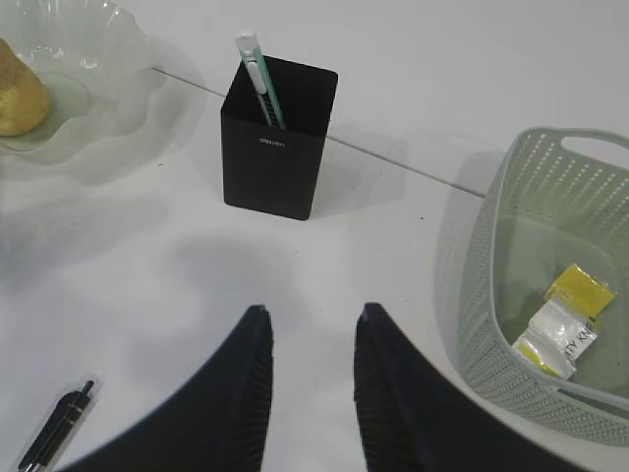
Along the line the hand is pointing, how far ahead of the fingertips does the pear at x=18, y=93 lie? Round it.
31 cm.
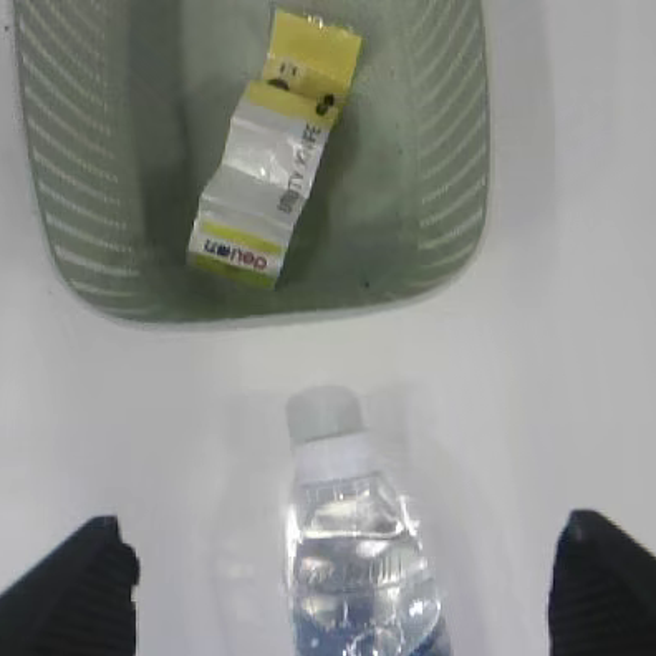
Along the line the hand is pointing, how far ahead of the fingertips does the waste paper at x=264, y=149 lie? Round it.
24 cm.
